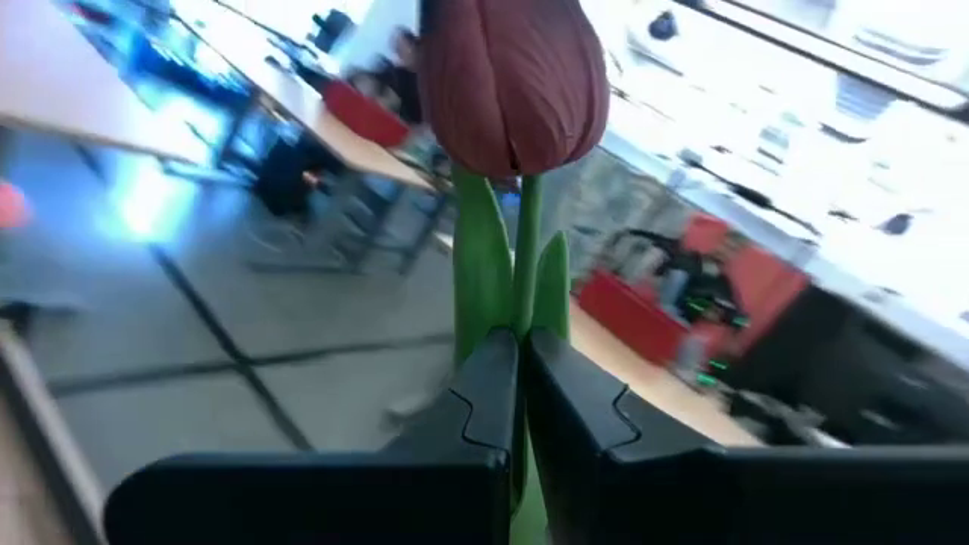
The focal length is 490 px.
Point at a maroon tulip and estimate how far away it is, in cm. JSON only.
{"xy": [512, 62], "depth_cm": 8.9}
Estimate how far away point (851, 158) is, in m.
3.468
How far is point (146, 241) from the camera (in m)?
2.458
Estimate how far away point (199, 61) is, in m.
4.438
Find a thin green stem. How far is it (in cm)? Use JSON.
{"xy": [526, 242], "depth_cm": 10.3}
